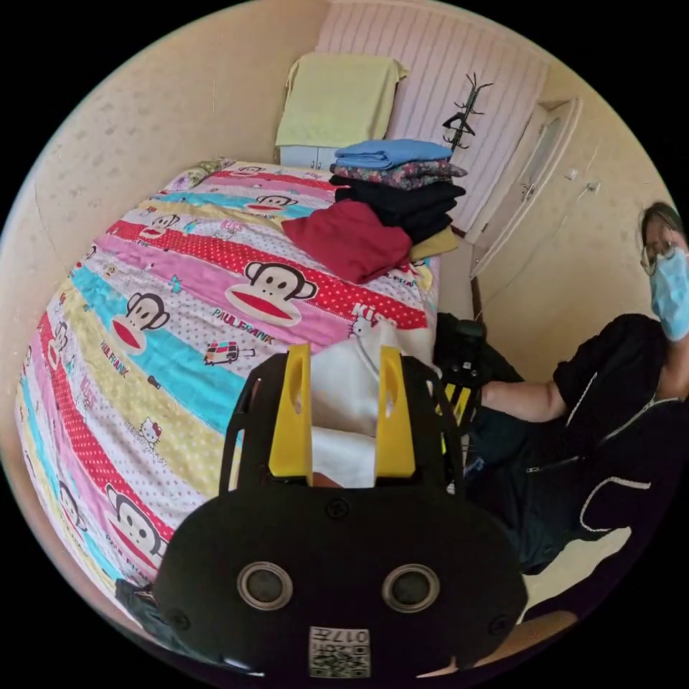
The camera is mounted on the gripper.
Taking point x=409, y=247 as the reference, point x=509, y=296 is farther away by 20.4 in.
Comparing point x=392, y=183 with point x=469, y=212, the nearer to the camera is point x=392, y=183.
The distance from the camera to point x=415, y=176 is 15.5 in.
Relative to the camera, point x=472, y=309 sits at a depth of 55.5 in.
